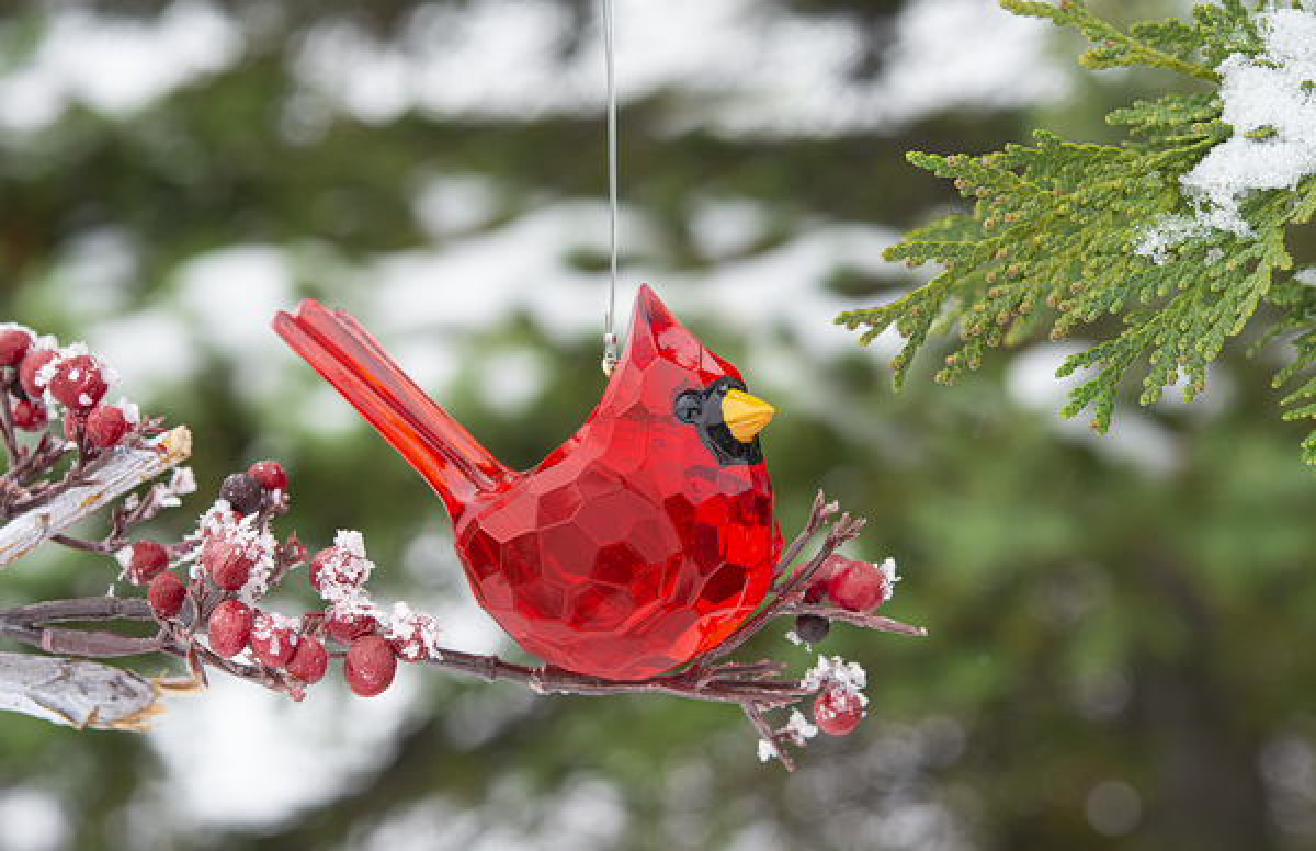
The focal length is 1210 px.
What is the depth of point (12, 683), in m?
0.260
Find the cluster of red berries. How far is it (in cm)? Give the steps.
Pixel: (259, 566)
Endpoints: (141, 542), (430, 656)
Apparent size = sqrt((430 - 141)**2 + (656 - 542)**2) = 311 px
Physical size ~ 6.3 cm
Depth = focal length * physical size / apparent size = 1210 * 6.3 / 311 = 24.5 cm
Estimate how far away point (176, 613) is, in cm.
24.4
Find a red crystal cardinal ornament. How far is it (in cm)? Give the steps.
Pixel: (595, 501)
Endpoints: (275, 325), (770, 580)
Apparent size = sqrt((770 - 275)**2 + (580 - 325)**2) = 557 px
Physical size ~ 12.1 cm
Depth = focal length * physical size / apparent size = 1210 * 12.1 / 557 = 26.3 cm
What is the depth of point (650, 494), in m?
0.259
